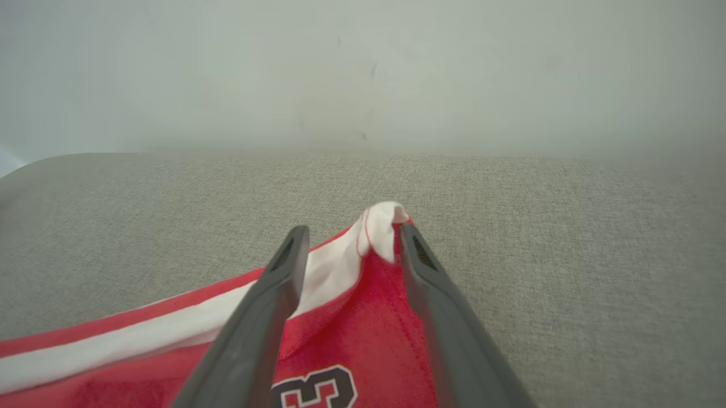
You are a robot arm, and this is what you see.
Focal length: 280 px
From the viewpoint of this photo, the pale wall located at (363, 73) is 0.32 metres away.
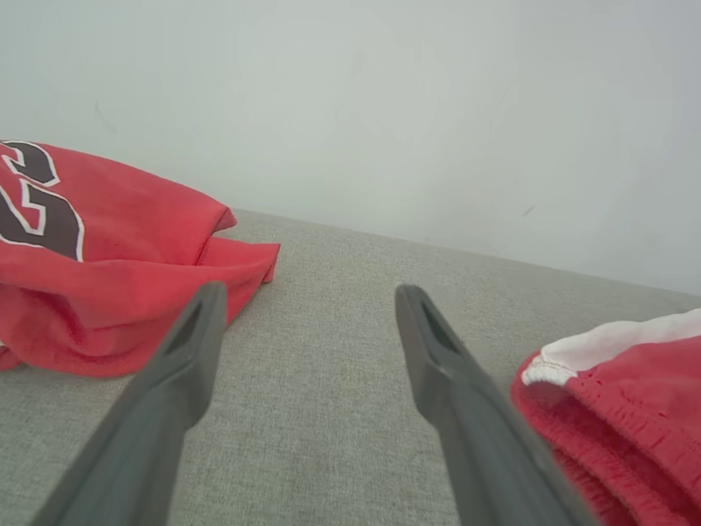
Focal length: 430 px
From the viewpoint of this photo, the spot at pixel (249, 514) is 0.16 metres away.
